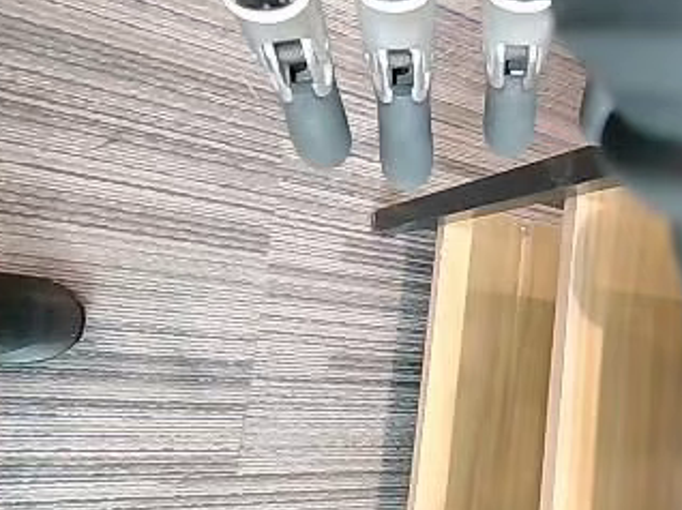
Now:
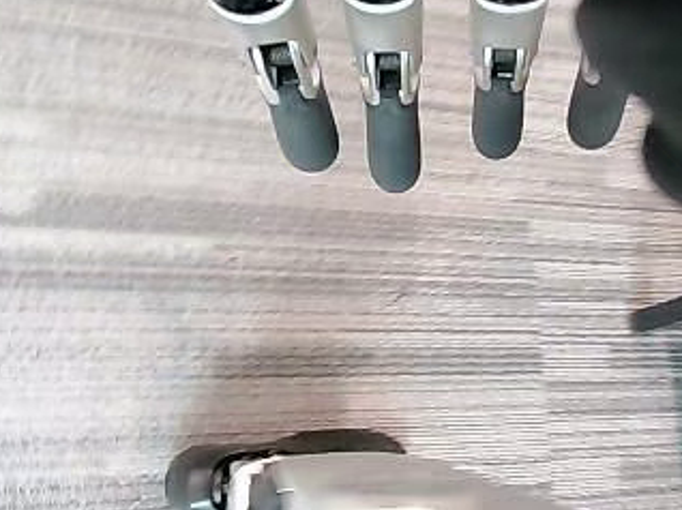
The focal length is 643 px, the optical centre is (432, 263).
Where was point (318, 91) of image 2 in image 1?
moved
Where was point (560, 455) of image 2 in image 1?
[269, 337]
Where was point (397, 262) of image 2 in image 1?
[113, 103]
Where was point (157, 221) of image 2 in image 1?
out of view
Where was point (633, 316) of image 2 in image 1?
[376, 214]
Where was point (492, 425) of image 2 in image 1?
[197, 296]
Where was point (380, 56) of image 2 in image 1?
moved
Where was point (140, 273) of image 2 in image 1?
out of view
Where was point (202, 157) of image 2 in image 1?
out of view
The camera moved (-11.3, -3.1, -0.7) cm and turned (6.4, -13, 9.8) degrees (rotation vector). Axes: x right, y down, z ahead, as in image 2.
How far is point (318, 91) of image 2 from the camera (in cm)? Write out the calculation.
Match in image 1: it moved, so can't triangulate
Depth by eye ~ 16.1 cm
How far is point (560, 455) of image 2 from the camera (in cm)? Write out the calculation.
Match in image 1: (269, 337)
Lens distortion: small
With the camera's turn undone = (269, 337) rotated by (-6.4, 13, -9.8) degrees = (437, 422)
Shift in x = 437 - 560 = -123 px
Pixels from centre = 437 - 432 = 5 px
Depth = (focal length * move right - pixels from centre * move ahead) / shift = (643 * (-11.3) - 5 * (-0.7)) / (-123) = (-7265.9 - (-3.5)) / (-123) = -7262.4 / (-123) = 59.0 cm
